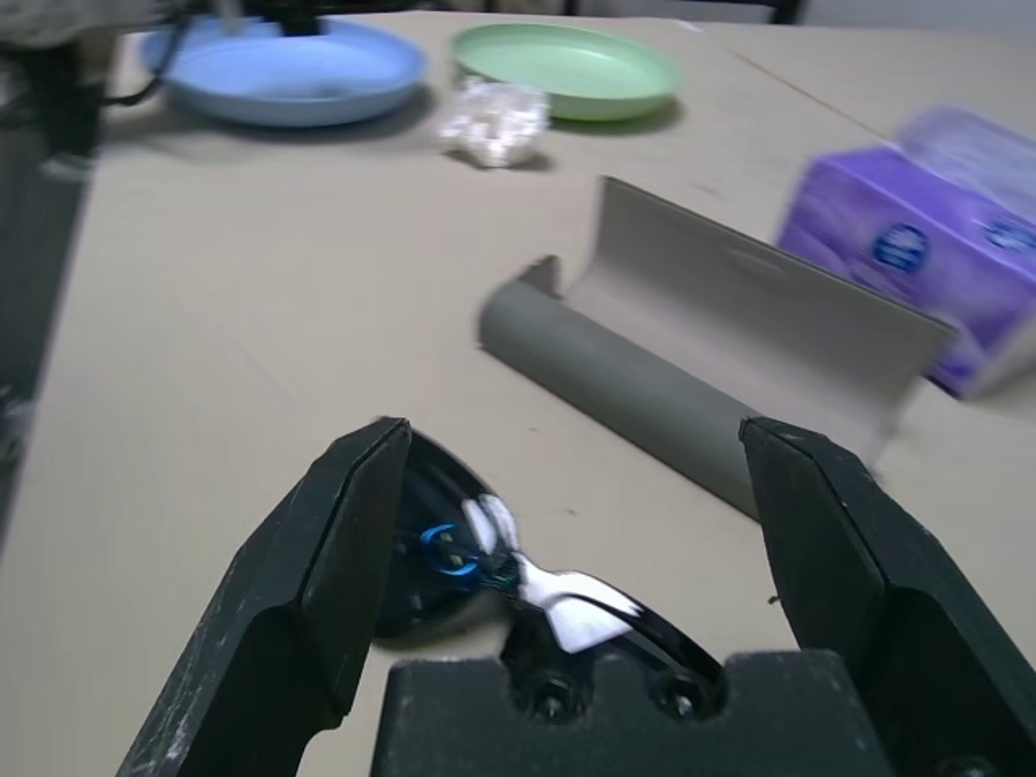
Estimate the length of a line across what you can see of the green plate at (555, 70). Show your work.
Physical size ≈ 18.0 cm
Edge pixels: (453, 53), (675, 90)
Apparent size = sqrt((675 - 453)^2 + (90 - 53)^2) = 225 px
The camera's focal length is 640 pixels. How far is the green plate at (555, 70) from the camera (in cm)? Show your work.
Depth = focal length * physical size / apparent size = 640 * 18.0 / 225 = 51.2 cm
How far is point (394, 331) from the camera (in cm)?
26.7
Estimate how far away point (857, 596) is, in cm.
8.2
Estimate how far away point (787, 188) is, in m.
0.436
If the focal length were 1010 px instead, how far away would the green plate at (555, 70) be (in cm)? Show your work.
Depth = focal length * physical size / apparent size = 1010 * 18.0 / 225 = 80.8 cm
